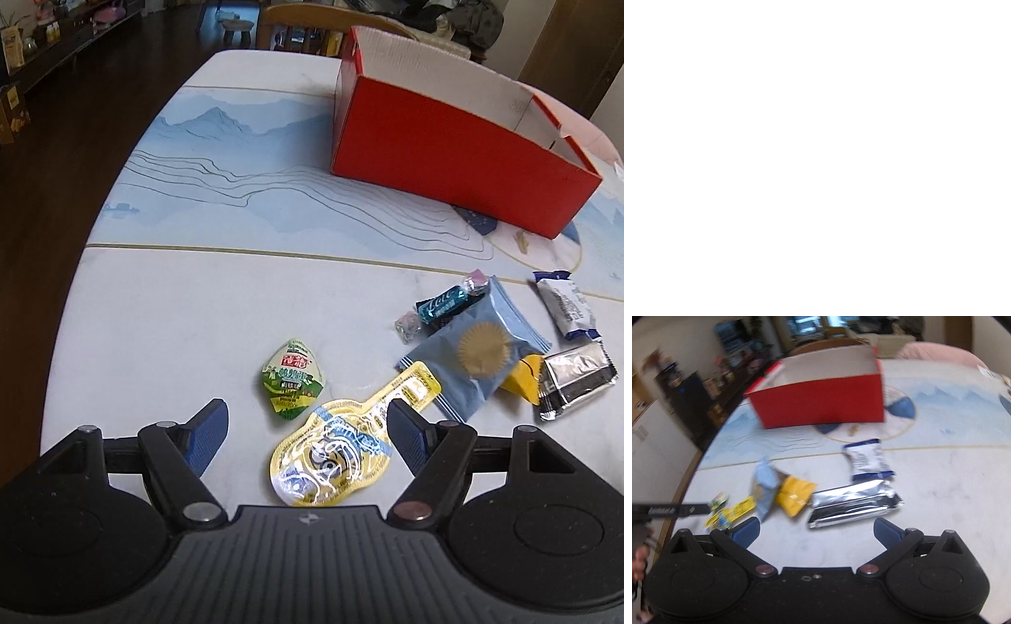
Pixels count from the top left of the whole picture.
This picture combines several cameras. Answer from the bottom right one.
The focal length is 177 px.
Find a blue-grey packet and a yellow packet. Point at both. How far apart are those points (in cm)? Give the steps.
Blue-grey packet: pixel (765, 486), depth: about 22.2 cm
Yellow packet: pixel (795, 495), depth: about 24.9 cm
Offset across the image: about 3.8 cm
Depth offset = 24.9 - 22.2 = 2.7 cm
Total distance = sqrt(offset across the image^2 + depth offset^2) = sqrt(3.8^2 + 2.7^2) = 4.7 cm
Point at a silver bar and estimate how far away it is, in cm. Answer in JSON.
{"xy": [855, 503], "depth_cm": 21.8}
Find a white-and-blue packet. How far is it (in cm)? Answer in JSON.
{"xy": [868, 459], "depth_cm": 25.2}
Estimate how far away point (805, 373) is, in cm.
45.8
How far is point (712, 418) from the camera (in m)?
1.994
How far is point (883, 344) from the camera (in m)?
1.405
